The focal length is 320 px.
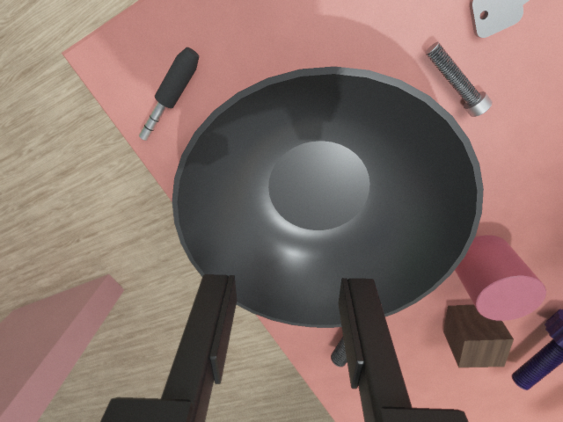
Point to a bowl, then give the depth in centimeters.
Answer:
(327, 192), 22.1 centimeters

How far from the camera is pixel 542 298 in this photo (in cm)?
20.6

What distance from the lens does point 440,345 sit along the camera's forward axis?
303 millimetres

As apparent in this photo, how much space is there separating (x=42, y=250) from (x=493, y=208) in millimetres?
1524

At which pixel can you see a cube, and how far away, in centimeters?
(476, 338), 24.6 centimeters

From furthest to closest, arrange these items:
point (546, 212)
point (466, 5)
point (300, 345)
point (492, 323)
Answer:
point (300, 345), point (492, 323), point (546, 212), point (466, 5)

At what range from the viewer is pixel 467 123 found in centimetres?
19.4

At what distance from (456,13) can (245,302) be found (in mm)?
208

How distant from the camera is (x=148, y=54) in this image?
18.6cm

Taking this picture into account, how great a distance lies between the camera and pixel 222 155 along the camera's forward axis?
189mm

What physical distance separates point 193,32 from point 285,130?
0.074 metres

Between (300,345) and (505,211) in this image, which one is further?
(300,345)

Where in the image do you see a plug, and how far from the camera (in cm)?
[171,88], 18.3 cm

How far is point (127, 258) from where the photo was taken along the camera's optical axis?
4.142ft

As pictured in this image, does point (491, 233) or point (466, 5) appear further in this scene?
point (491, 233)

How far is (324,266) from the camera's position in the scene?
0.788ft

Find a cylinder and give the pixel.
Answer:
[499, 280]

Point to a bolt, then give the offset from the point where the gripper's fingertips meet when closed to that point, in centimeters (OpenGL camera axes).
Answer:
(459, 81), offset (9.4, 10.2, -4.7)

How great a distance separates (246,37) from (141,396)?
2150mm

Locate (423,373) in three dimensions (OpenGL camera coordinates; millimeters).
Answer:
(145, -166, -327)

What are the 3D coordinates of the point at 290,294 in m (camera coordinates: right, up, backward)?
(0.007, -0.061, -0.233)

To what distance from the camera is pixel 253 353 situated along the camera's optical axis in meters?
1.531
